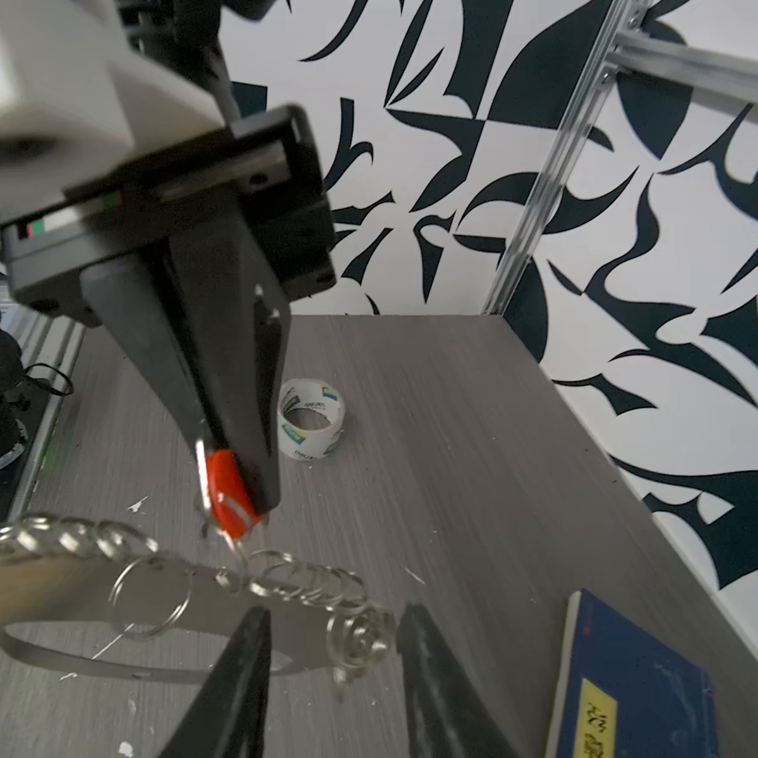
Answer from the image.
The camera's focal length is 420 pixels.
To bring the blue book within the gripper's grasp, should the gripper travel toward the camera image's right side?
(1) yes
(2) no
1
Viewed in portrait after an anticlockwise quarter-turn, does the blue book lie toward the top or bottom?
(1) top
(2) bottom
1
